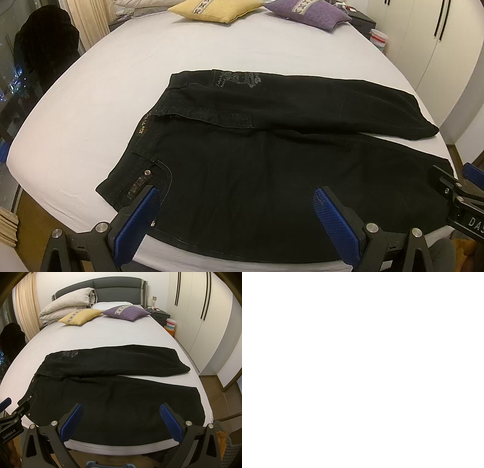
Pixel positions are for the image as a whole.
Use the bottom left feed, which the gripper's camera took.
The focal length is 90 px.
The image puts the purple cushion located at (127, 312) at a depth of 0.73 m.
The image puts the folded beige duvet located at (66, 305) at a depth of 0.89 m.
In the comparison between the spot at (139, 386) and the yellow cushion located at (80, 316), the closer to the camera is the spot at (139, 386).
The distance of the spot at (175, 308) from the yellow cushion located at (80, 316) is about 1.77 m.
